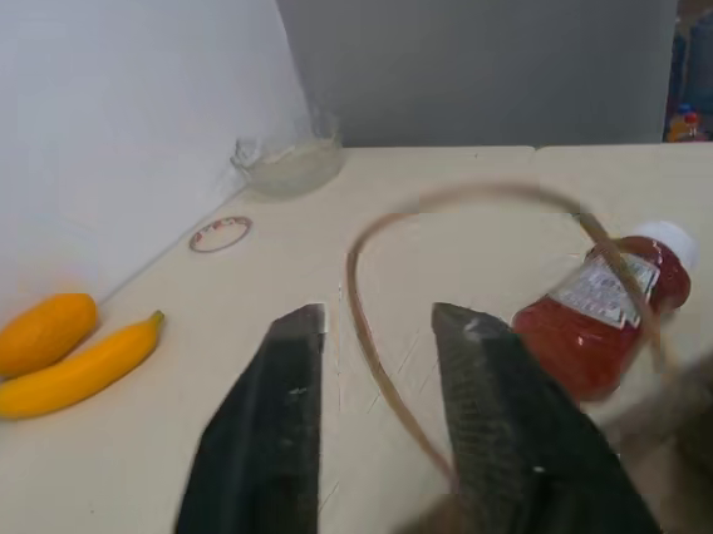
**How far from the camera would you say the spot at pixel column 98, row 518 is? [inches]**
The distance from the camera to the spot at pixel column 98, row 518 comes out to 12.6 inches.

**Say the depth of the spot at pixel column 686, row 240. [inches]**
From the lens, the spot at pixel column 686, row 240 is about 13.9 inches away.

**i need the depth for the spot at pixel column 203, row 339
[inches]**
Relative to the camera, the spot at pixel column 203, row 339 sits at a depth of 18.0 inches.

